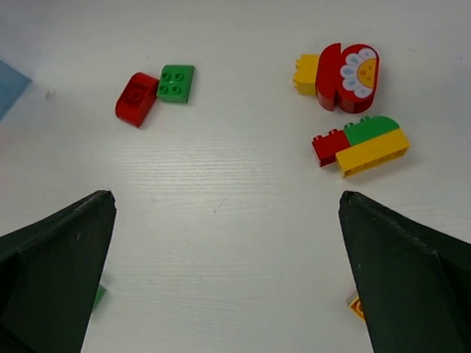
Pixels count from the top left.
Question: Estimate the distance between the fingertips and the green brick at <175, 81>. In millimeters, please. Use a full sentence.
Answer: The gap between the jaw tips and the green brick at <175, 81> is about 316 millimeters.

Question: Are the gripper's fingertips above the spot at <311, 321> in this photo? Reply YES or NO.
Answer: YES.

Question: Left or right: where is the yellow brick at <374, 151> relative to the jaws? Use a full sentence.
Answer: To center on the yellow brick at <374, 151>, the arm must translate right.

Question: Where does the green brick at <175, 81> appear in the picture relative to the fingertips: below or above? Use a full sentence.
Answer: In the picture, the green brick at <175, 81> is above the fingertips.

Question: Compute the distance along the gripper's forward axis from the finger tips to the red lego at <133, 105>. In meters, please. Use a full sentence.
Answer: Along where the gripper points, the separation between its tips and the red lego at <133, 105> is 0.246 meters.

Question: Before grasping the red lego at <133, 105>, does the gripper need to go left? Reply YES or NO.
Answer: YES.

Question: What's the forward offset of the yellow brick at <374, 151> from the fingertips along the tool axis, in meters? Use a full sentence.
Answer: Looking down the gripper's axis, the fingertips are behind the yellow brick at <374, 151> by 0.147 meters.

